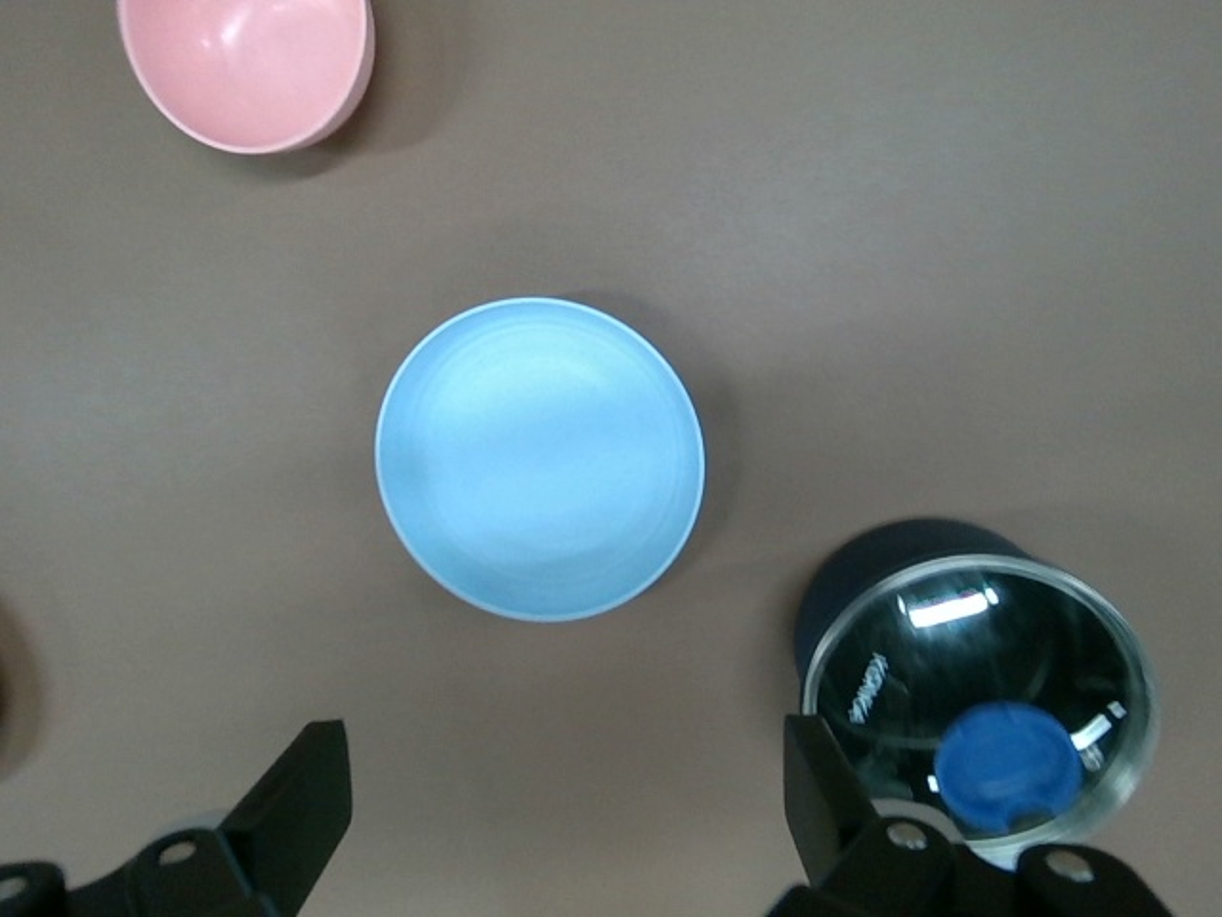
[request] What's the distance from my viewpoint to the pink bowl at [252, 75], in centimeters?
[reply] about 42.9 cm
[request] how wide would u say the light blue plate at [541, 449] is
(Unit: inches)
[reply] about 7.8 in
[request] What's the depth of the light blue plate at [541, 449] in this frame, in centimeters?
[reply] about 46.1 cm
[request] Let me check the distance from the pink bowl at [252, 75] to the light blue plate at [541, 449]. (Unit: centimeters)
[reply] about 27.7 cm
